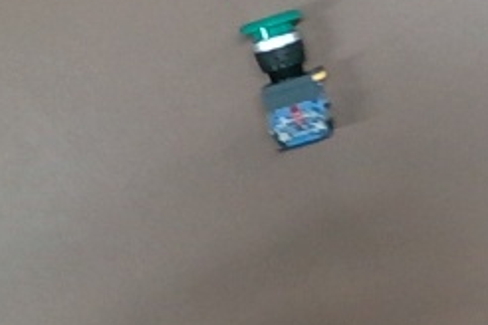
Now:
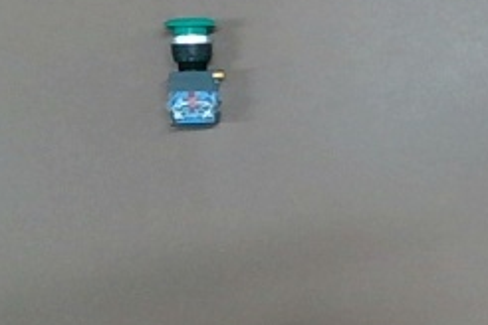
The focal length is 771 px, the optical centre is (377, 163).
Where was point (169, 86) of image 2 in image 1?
[266, 103]
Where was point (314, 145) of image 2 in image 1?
[454, 130]
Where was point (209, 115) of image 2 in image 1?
[320, 128]
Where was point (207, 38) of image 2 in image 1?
[294, 35]
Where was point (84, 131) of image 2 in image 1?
[183, 176]
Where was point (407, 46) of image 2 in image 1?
out of view
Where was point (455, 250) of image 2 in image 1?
out of view
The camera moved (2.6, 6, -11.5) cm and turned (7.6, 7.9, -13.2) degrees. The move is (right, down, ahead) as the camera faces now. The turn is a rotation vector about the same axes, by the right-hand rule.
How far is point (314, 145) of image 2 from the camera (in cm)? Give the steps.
Same point in image 1: (454, 130)
Lens distortion: small
With the camera's turn undone = (454, 130) rotated by (-7.6, -7.9, 13.2) degrees = (342, 238)
Parallax in y = 238 - 145 = 93 px
Pixels from centre = 238 - 163 = 75 px
Depth = (focal length · move down - pixels from centre · move ahead) / parallax = (771 · 6 - 75 · (-11.5)) / 93 = (4626 - (-862.5)) / 93 = 5488.5 / 93 = 59.0 cm
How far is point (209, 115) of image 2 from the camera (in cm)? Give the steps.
Same point in image 1: (320, 128)
Lens distortion: small
With the camera's turn undone = (320, 128) rotated by (-7.6, -7.9, 13.2) degrees = (210, 205)
Parallax in y = 205 - 115 = 90 px
Pixels from centre = 205 - 163 = 42 px
Depth = (focal length · move down - pixels from centre · move ahead) / parallax = (771 · 6 - 42 · (-11.5)) / 90 = (4626 - (-483)) / 90 = 5109 / 90 = 56.8 cm
